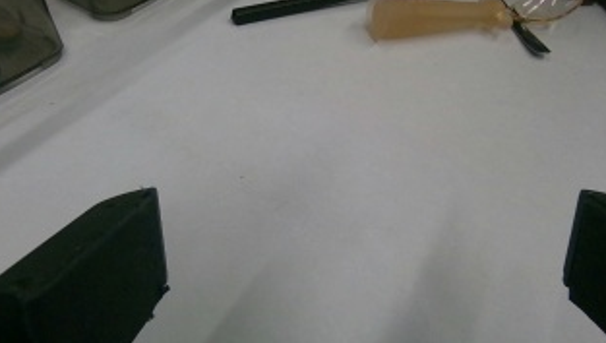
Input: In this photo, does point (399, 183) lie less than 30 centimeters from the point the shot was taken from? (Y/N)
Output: Y
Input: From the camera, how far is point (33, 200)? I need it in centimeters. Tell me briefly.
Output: Somewhere near 14.2 centimeters.
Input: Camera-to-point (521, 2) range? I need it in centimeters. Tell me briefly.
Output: I'd say 24.2 centimeters.
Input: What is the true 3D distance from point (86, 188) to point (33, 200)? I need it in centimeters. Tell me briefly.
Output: It's about 1.6 centimeters.
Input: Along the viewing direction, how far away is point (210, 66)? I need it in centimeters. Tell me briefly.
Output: The depth is 19.1 centimeters.
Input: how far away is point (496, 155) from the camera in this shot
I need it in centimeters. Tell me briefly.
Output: Close to 17.3 centimeters.
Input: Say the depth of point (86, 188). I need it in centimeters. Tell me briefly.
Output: About 14.6 centimeters.
